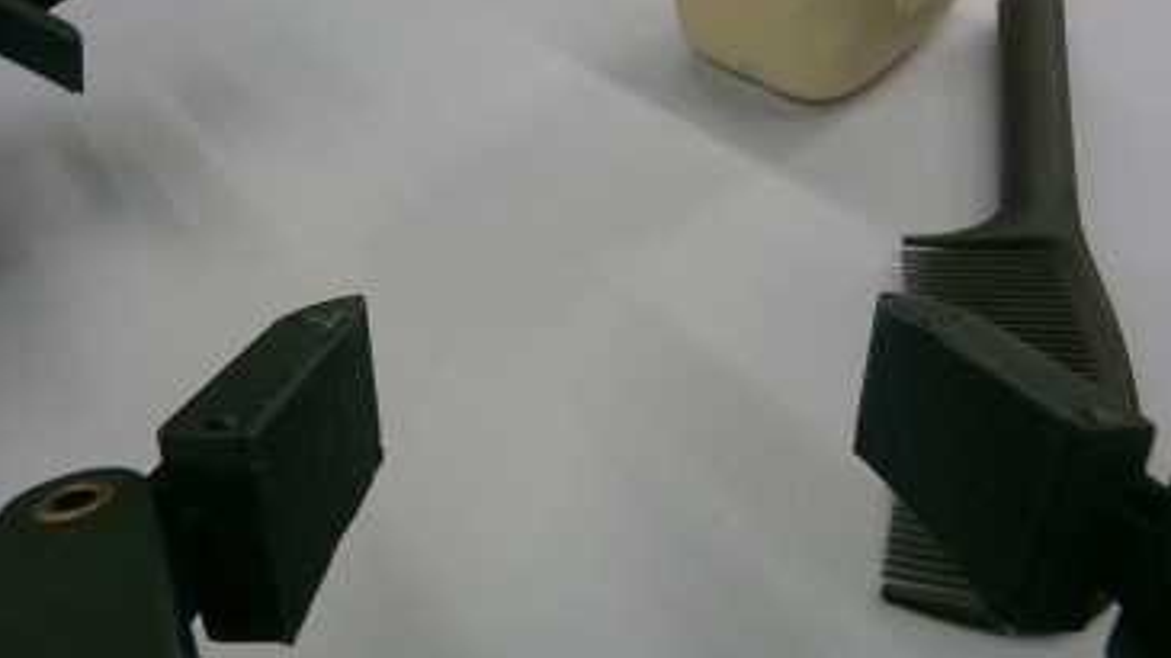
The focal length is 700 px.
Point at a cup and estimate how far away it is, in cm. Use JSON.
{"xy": [813, 24], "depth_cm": 21.7}
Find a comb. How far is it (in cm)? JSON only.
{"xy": [1041, 290], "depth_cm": 18.4}
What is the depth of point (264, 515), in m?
0.07
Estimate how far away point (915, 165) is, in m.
0.23
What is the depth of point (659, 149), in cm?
25.7
